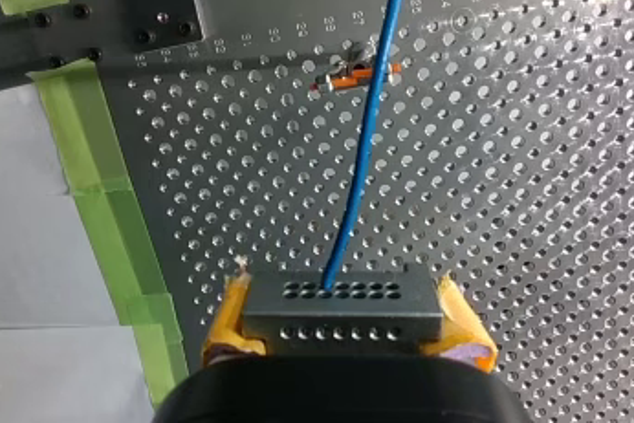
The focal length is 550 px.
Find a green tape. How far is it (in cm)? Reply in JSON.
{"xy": [68, 85], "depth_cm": 41.1}
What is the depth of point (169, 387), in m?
0.50
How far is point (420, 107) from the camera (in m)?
0.40
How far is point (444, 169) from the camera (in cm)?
41.4
